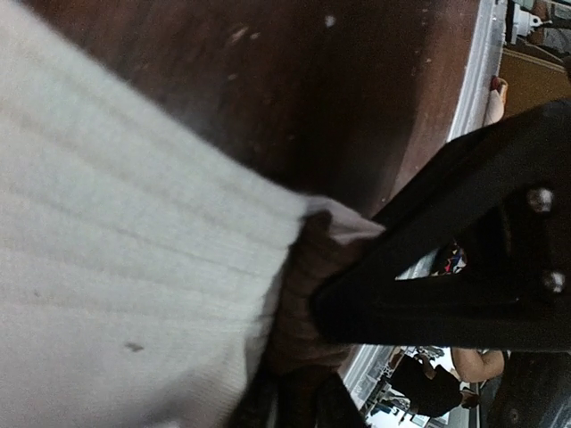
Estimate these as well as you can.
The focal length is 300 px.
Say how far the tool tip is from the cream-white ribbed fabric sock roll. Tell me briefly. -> Estimated at 74 mm.
